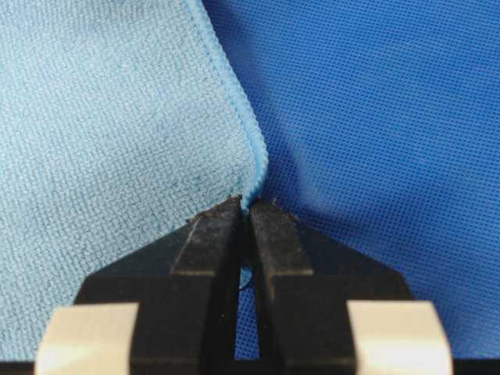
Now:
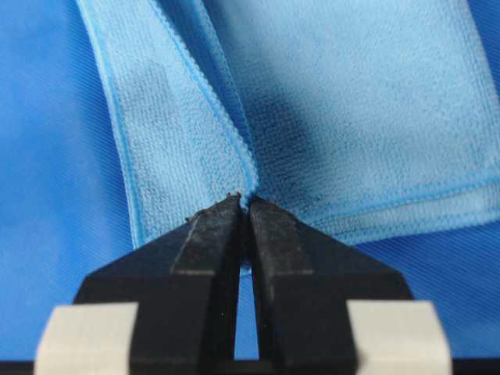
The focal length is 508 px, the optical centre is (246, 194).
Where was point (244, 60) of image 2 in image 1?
out of view
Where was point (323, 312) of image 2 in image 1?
on the gripper
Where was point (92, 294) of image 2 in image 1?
on the gripper
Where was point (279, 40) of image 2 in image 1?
out of view
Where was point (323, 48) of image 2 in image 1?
out of view
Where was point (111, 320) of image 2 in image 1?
on the gripper
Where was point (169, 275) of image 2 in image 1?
on the gripper
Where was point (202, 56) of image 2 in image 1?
out of view
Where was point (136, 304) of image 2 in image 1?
on the gripper
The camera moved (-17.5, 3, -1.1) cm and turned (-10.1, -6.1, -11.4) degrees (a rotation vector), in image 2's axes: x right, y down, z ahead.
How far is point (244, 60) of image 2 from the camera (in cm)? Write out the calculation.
In image 1: out of view, so can't triangulate
Estimated depth ≈ 18.4 cm
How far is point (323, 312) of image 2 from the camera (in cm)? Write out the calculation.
In image 1: it moves with the camera, so can't triangulate
Estimated depth ≈ 7.7 cm
